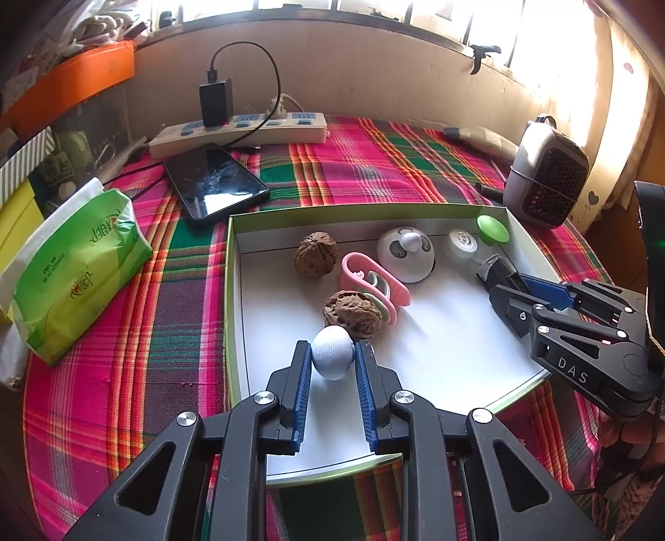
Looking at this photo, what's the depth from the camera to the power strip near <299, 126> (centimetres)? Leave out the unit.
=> 28.1
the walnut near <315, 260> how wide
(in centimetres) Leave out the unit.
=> 2.5
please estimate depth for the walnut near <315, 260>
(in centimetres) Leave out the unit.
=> 14.6
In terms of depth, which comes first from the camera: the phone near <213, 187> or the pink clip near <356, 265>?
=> pink clip
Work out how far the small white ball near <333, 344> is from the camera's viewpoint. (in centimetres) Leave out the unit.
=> 11.3
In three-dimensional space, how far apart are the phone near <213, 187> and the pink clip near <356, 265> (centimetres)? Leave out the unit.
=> 15.7
